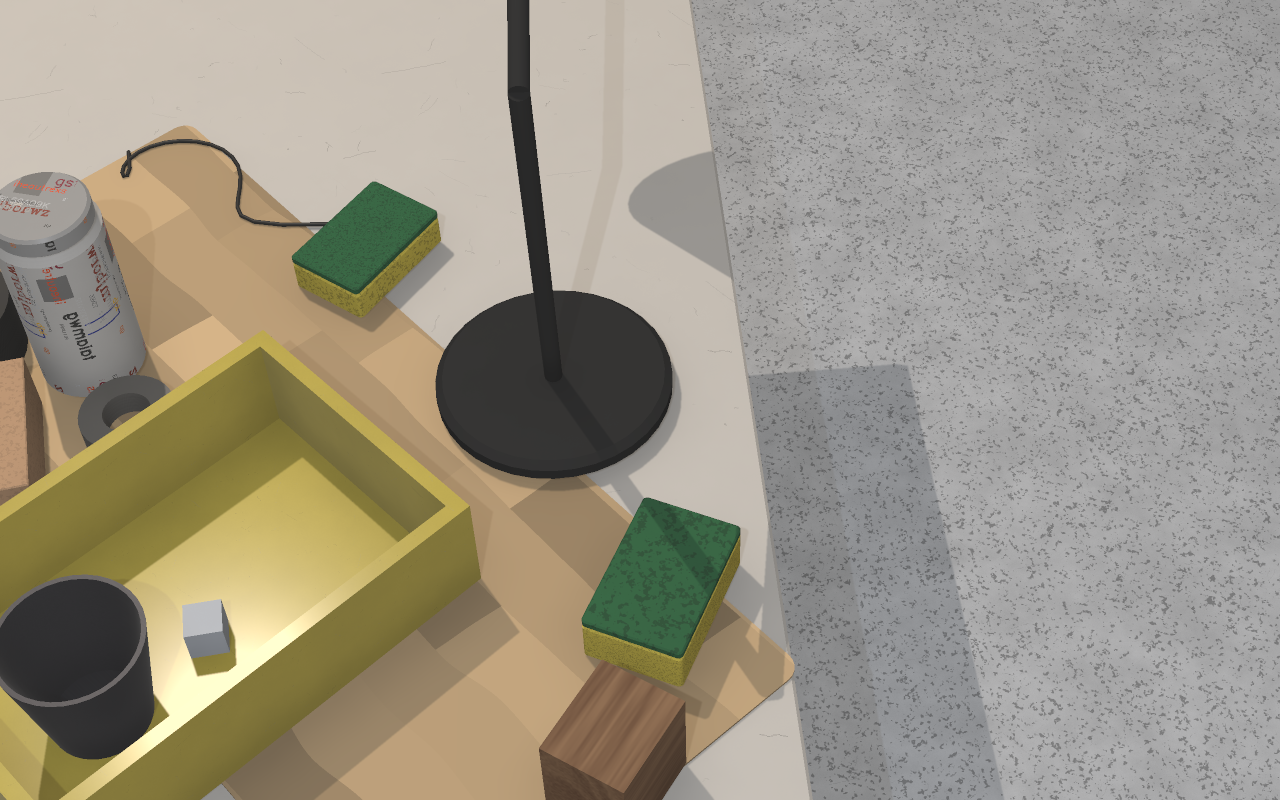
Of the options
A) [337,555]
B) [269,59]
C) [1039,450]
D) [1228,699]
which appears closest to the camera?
[337,555]

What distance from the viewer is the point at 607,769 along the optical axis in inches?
40.64

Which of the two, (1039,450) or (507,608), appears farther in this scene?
(1039,450)

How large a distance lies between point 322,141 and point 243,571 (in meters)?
0.397

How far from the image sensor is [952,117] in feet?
8.061

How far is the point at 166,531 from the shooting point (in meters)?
1.222

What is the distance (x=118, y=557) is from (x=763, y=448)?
3.358 ft

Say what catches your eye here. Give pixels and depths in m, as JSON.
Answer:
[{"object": "jar", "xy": [67, 283], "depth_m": 1.212}, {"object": "cup", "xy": [77, 660], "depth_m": 1.141}]

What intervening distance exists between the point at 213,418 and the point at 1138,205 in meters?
1.442

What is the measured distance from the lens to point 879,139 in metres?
2.435

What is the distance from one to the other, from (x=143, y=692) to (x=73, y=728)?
0.142ft

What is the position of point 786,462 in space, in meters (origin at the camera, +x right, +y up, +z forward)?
(0.160, -0.068, 2.109)

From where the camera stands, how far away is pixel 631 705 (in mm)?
1057

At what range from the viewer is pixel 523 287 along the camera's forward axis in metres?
1.356

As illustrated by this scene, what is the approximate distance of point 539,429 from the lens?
1.248m

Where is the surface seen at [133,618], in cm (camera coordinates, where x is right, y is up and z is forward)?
(-28.9, -12.5, 110.3)

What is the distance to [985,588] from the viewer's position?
6.550 feet

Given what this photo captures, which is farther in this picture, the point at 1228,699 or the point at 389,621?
the point at 1228,699
